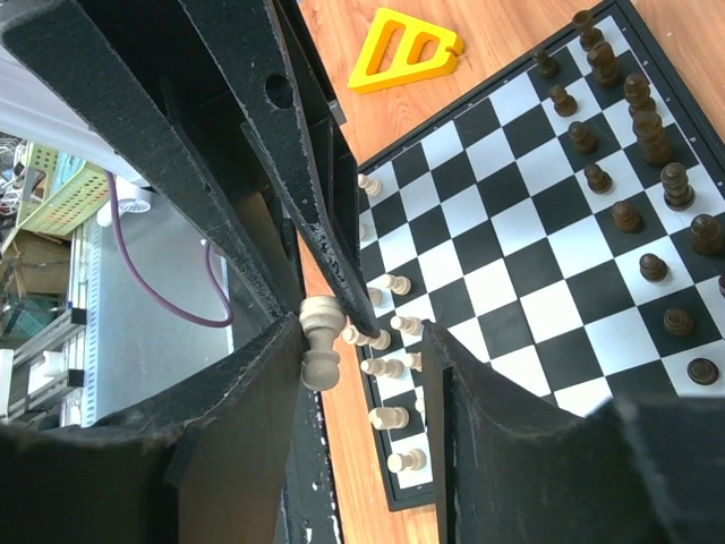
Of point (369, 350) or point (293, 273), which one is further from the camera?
point (369, 350)

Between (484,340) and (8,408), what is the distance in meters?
1.000

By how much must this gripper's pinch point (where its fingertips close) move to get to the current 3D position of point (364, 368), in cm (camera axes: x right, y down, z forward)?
(0.2, 5.9, 23.6)

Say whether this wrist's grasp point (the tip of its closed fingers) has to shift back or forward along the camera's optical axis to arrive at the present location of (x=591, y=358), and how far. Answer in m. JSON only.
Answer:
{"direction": "forward", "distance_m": 0.169}

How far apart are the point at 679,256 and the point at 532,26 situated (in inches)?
9.84

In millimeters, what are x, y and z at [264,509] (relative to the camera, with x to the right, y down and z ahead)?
(-20, 50, 102)

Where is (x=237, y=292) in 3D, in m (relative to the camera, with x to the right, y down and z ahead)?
(-0.155, 0.026, 0.609)

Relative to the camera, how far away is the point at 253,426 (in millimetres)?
92

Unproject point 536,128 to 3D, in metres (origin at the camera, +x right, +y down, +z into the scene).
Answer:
(0.138, -0.114, 0.380)

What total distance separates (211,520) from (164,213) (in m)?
0.771

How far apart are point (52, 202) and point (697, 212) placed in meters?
1.017

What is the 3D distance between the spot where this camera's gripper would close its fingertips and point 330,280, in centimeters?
1.7

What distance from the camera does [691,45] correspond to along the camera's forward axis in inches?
13.36

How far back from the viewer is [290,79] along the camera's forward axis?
13.4 centimetres

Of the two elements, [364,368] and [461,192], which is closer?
[364,368]

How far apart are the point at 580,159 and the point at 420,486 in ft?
0.912

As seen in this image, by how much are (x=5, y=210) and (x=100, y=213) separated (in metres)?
3.090

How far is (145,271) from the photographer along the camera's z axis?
2.537 ft

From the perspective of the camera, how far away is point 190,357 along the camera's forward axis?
0.641 metres

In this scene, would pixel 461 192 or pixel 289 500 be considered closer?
pixel 461 192

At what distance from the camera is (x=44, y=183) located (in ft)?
3.424

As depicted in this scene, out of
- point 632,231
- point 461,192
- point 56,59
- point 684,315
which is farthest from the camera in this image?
point 461,192

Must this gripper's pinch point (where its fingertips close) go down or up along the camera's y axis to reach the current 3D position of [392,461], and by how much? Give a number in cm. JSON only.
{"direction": "down", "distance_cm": 12.6}

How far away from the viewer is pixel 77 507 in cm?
4.6

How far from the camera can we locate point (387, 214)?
1.503 feet

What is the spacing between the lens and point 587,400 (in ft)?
1.035

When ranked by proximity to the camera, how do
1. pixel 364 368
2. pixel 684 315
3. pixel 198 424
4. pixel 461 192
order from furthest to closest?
pixel 461 192 → pixel 364 368 → pixel 684 315 → pixel 198 424
